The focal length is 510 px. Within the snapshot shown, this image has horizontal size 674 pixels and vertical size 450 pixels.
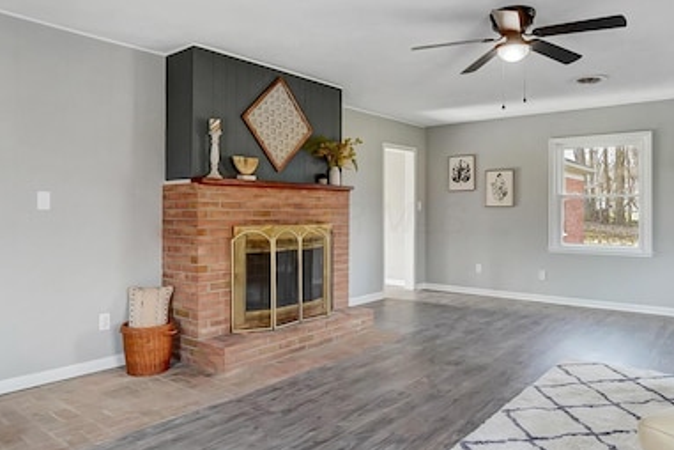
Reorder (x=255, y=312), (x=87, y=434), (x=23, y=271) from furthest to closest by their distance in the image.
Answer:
(x=255, y=312), (x=23, y=271), (x=87, y=434)

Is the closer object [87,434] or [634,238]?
[87,434]

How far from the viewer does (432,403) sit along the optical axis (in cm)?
316

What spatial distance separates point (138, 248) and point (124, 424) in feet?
5.15

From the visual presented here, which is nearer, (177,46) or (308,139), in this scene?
(177,46)

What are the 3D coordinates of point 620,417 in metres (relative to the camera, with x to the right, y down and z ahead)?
(1.63, 1.10, 2.91)

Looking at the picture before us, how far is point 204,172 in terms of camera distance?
4.10 meters

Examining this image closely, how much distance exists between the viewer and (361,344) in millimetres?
4523

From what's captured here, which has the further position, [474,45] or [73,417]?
[474,45]

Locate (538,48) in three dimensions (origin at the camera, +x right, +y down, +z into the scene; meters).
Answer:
(1.29, -1.13, 3.20)

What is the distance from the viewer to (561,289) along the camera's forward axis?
6450 mm

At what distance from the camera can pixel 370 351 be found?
432 centimetres

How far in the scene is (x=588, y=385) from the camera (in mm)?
3438

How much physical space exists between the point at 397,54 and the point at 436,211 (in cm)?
376

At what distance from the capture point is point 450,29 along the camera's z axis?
11.7 feet

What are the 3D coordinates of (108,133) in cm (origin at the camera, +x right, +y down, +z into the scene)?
(-172, -69, 390)

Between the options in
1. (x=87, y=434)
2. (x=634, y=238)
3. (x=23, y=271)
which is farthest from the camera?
(x=634, y=238)

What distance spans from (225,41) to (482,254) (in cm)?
473

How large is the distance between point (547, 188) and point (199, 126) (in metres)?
4.56

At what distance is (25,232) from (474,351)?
3516 mm

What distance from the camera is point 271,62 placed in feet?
14.7

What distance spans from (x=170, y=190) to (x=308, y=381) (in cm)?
190

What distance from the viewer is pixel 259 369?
12.6 feet
